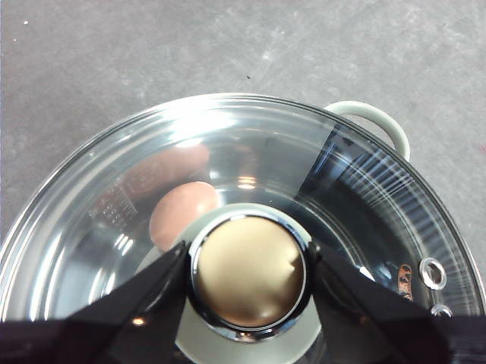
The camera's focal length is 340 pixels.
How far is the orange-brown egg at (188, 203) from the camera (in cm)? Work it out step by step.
Real span ~ 5.2 cm
Opposite edges: (149, 236), (210, 185)
Apparent span = sqrt((210 - 149)**2 + (236 - 185)**2) = 80 px
Distance = focal length * real span / apparent span = 340 * 5.2 / 80 = 22.1 cm
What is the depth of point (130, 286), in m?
0.094
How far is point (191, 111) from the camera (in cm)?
21.7
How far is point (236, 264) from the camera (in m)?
0.113
